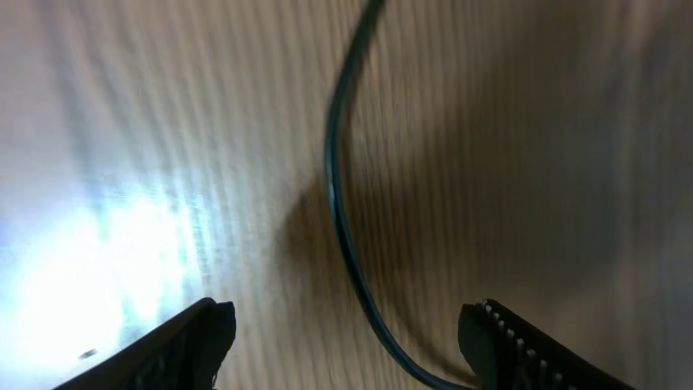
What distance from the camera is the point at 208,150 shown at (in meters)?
0.118

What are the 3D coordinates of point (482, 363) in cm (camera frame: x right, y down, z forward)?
(3.6, 4.5, 9.4)

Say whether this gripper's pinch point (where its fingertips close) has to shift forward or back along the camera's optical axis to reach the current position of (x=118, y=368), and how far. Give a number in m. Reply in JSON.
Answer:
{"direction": "back", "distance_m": 0.035}

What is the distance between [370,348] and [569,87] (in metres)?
0.123

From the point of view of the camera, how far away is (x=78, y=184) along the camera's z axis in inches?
4.52

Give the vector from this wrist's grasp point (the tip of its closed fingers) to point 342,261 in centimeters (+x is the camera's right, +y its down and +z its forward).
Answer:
(-0.1, -1.0, 3.4)

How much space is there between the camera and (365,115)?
4.80 inches

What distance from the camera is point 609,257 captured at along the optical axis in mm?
141

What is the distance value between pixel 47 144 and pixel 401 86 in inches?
4.64

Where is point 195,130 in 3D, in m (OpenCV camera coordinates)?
(-0.051, -0.022, 0.117)

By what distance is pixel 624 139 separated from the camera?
134mm

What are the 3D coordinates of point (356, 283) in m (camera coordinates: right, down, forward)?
(0.003, 0.032, 0.130)

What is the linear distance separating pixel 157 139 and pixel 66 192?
0.035m

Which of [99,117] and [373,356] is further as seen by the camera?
[373,356]

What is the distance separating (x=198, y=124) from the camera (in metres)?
0.116

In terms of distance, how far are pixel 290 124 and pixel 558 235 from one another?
0.364 ft

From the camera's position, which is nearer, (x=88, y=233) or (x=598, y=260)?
(x=88, y=233)

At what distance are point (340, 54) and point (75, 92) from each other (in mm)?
86

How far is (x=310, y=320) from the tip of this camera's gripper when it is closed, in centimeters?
4.0

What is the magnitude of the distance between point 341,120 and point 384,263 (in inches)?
2.14

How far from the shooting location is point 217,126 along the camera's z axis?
0.384 ft

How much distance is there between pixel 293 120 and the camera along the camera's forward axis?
0.120 meters

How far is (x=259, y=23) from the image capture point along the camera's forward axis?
114 mm

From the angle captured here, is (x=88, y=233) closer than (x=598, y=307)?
Yes

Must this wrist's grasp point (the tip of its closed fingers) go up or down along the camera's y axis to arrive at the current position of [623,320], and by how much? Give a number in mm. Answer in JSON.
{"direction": "down", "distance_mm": 19}
